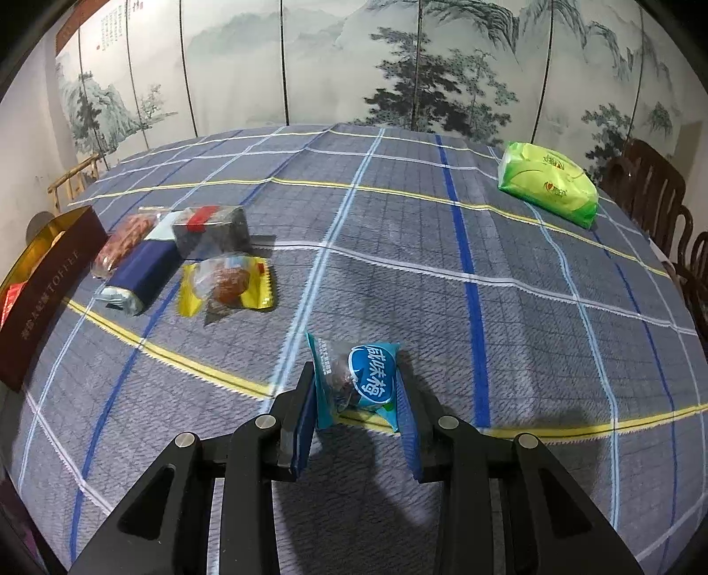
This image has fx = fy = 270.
<question>Depth to the small blue plum candy packet at <361, 380>, please. Use inches. Return JSON.</question>
<answer>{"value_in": 4.2}</answer>
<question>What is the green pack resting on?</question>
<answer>The checked tablecloth</answer>
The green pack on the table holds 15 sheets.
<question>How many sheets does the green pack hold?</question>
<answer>The green pack holds 15 sheets.</answer>
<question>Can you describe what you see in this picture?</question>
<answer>A gripper is positioned around a small blue packet on a table with a checked cloth, with other wrapped snacks, a brown box and a green pack nearby, and a landscape mural behind.</answer>
<question>The spot at <358, 216> is how far from the point at <210, 230>, in inches? Return JSON.</question>
<answer>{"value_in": 4.8}</answer>
